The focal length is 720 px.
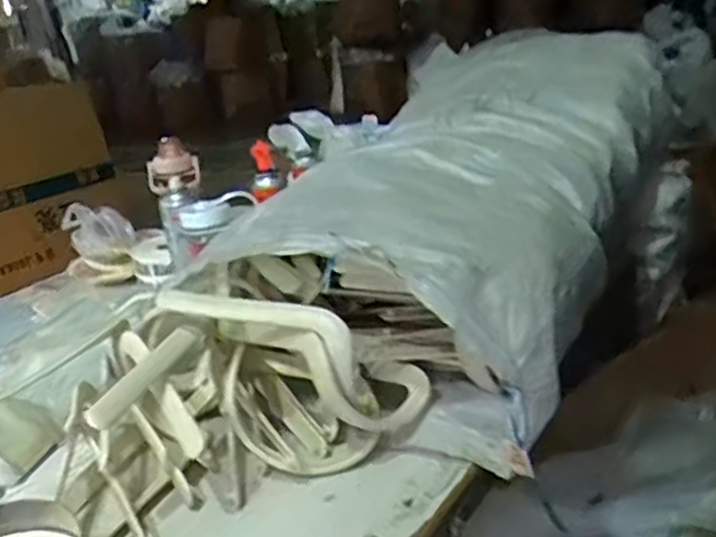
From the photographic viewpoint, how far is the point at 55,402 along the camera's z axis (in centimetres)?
82.5

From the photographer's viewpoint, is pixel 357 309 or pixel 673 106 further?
pixel 673 106

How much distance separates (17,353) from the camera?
87.2 centimetres

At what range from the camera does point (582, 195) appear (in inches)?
33.16

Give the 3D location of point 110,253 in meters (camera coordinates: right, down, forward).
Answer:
(-0.421, -0.026, 1.215)

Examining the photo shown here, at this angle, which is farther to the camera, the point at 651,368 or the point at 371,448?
the point at 651,368

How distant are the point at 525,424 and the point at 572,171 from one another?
0.365 metres

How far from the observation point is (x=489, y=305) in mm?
645

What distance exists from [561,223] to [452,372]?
20.8 centimetres

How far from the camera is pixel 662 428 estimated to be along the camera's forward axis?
883mm

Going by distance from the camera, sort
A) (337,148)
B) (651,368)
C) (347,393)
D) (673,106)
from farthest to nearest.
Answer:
(337,148), (673,106), (651,368), (347,393)

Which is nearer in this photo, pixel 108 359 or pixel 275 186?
pixel 108 359

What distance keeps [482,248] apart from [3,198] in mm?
2208

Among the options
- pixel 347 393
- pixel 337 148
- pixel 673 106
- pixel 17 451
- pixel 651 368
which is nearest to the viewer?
pixel 347 393

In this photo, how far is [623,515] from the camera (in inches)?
36.36

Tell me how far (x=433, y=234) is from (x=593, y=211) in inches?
10.04

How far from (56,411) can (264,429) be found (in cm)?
26.1

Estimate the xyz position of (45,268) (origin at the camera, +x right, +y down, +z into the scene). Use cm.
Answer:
(-109.0, 0.2, 249.6)

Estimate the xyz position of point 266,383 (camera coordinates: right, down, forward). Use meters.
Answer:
(-0.100, 0.125, 0.776)

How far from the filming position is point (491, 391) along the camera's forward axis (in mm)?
745

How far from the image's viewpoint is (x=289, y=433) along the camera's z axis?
0.743 meters

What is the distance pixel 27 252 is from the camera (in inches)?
96.34

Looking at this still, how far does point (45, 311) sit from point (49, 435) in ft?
1.280
